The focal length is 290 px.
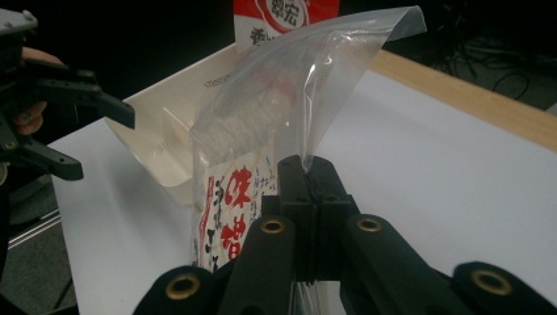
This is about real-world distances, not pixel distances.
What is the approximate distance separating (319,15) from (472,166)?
0.798 feet

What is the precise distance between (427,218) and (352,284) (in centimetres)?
26.6

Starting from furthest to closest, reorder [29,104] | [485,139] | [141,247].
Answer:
[485,139]
[141,247]
[29,104]

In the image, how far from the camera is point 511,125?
1.263 feet

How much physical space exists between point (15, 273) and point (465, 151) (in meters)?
1.488

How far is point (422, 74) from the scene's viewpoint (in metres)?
0.489

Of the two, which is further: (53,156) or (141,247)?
(141,247)

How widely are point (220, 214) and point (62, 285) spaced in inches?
47.73

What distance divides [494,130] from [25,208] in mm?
1719

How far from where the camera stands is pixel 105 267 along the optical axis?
307 millimetres

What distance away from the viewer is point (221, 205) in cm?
17.1

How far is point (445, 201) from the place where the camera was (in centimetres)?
30.3

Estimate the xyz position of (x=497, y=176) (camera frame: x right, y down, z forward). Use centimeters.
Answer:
(24.3, 2.1, 31.5)

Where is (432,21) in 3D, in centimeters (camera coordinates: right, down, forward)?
(79.2, -69.5, 145.0)

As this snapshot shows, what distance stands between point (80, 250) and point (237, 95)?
29.0 centimetres

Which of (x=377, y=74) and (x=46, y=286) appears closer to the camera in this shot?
(x=377, y=74)

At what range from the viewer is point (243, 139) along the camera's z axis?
0.560 feet

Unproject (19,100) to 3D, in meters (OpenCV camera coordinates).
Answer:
(-0.229, -0.050, 0.251)

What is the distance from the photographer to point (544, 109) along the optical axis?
1259mm

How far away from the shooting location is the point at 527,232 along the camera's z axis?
0.884 feet

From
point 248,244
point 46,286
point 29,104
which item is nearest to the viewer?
point 248,244

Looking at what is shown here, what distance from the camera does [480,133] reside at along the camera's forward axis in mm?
360

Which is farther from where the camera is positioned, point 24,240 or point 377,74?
point 24,240
